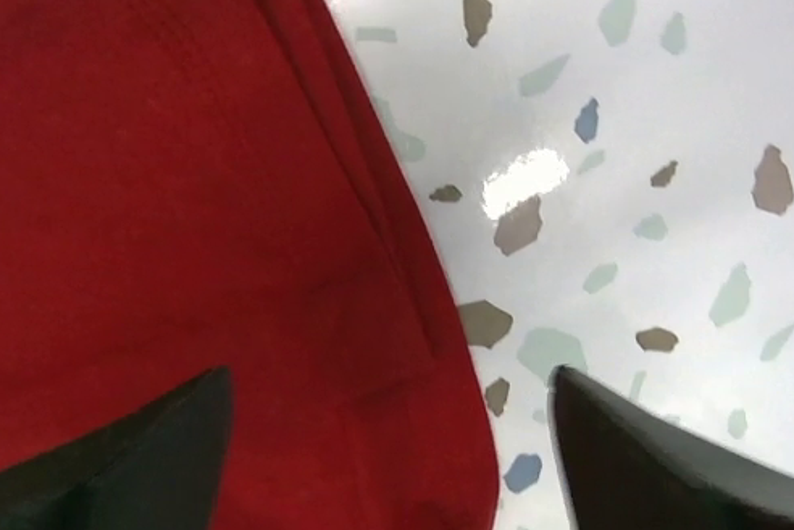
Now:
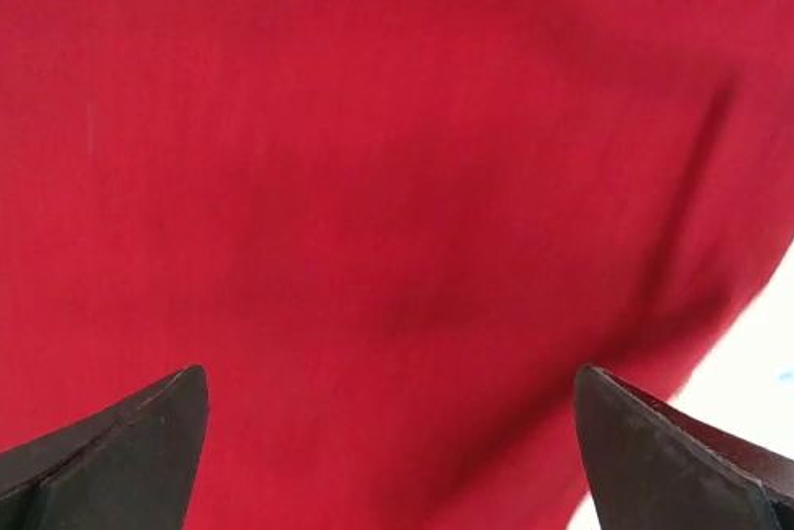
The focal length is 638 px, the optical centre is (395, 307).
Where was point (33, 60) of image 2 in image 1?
out of view
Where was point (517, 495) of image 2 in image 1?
out of view
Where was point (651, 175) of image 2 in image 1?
[260, 366]
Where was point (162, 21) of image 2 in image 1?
out of view
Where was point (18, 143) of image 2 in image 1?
out of view
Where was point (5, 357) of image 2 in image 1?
out of view
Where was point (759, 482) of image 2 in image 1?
on the gripper
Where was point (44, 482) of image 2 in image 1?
on the gripper
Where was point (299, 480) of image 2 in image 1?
out of view
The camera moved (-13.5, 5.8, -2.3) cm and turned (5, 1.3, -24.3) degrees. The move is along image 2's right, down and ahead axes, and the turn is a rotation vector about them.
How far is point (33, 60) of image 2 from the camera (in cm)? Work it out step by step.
Same point in image 1: out of view, so can't triangulate
Depth: about 20.8 cm
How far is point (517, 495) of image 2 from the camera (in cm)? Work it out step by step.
Same point in image 1: out of view, so can't triangulate
Depth: about 24.8 cm
